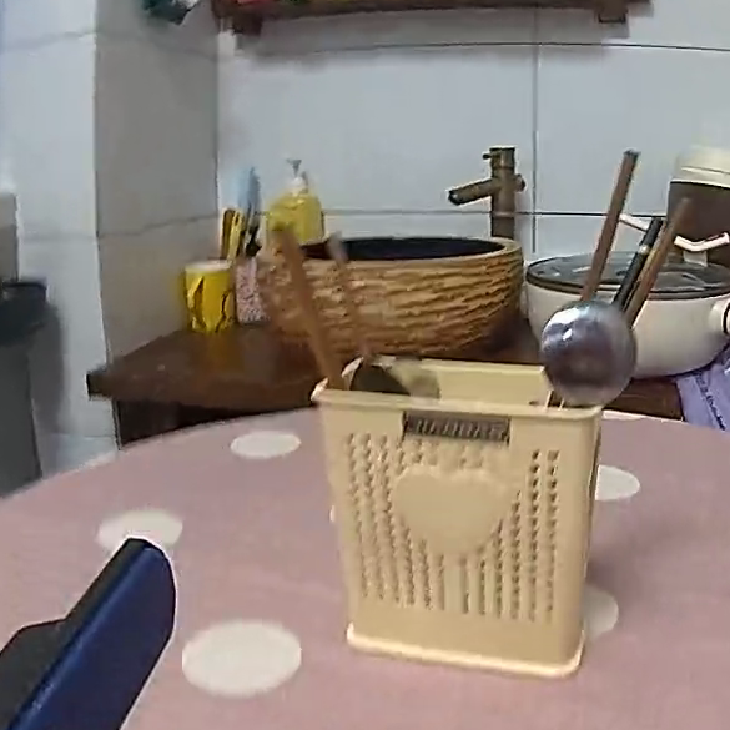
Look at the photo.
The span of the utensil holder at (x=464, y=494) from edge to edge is 13.2 cm.
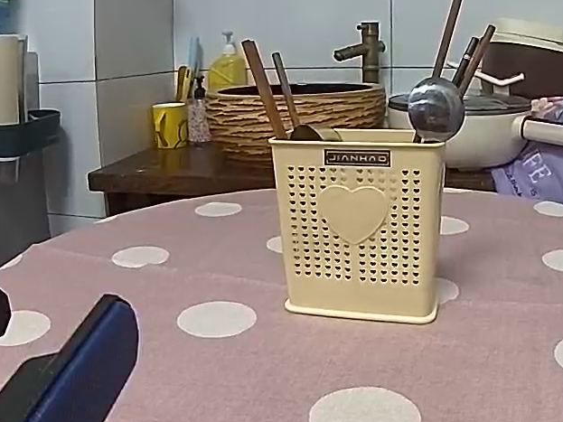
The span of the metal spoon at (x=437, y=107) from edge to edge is 4.5 cm.
